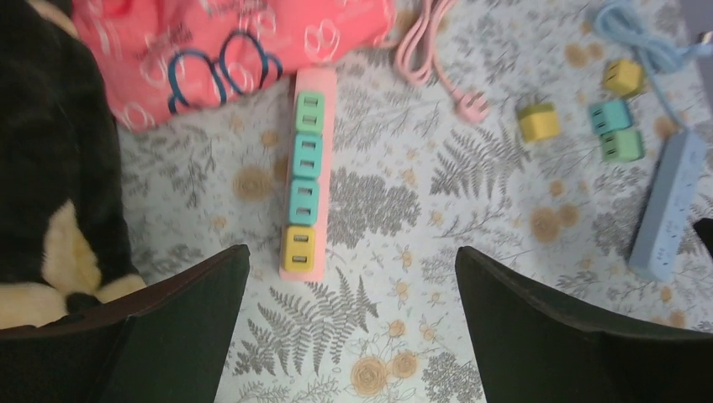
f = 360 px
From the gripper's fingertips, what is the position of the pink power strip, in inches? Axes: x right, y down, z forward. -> (-1.7, -6.0, 9.3)
